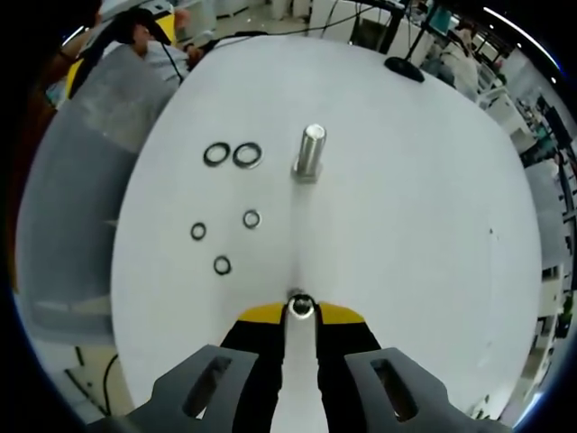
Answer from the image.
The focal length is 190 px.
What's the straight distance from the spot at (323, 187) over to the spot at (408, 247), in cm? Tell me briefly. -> Approximately 11.8 cm.
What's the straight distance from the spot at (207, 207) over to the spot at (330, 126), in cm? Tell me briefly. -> Approximately 17.7 cm.
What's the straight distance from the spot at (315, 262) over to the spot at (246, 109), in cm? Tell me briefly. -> Approximately 21.4 cm.
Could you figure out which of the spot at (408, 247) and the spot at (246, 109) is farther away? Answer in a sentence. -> The spot at (246, 109) is further.
